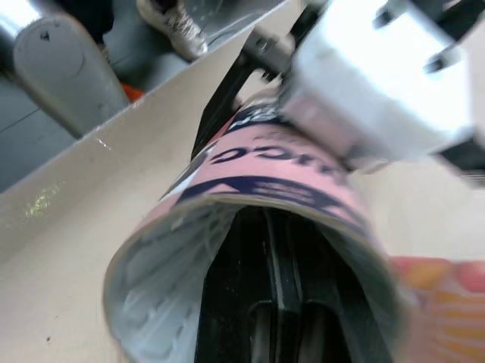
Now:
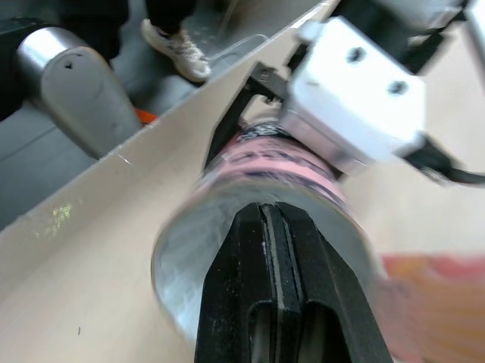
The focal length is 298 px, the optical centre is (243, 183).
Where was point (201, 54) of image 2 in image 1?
[198, 31]
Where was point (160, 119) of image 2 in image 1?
[144, 97]
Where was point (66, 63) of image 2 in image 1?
[41, 33]
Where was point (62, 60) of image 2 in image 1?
[37, 30]
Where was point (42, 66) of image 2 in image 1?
[13, 35]
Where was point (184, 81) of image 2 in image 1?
[180, 59]
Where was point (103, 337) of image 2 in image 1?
[77, 346]
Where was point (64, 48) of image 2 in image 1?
[39, 15]
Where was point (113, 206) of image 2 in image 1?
[89, 198]
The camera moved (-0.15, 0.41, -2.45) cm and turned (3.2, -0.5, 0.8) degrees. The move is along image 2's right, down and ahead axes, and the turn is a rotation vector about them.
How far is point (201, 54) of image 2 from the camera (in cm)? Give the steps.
Same point in image 1: (198, 31)
Lens distortion: small
Without the rotation = (198, 31) rotated by (-3.2, 0.5, -0.8) degrees = (200, 52)
Disparity in y = 52 - 54 = -2 px, too small to triangulate
Depth by eye ≈ 104.0 cm
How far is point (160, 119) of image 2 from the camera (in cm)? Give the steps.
Same point in image 1: (144, 97)
Lens distortion: small
Without the rotation = (144, 97) rotated by (-3.2, 0.5, -0.8) degrees = (147, 116)
Disparity in x = 147 - 160 = -13 px
Pixels from centre = 147 - 243 = -96 px
Depth = (focal length × move right - pixels from centre × move ahead) / disparity = (298 × (-0.15) - (-96) × (-2.45)) / (-13) = (-44.7 - 235.2) / (-13) = -279.9 / (-13) = 21.5 cm
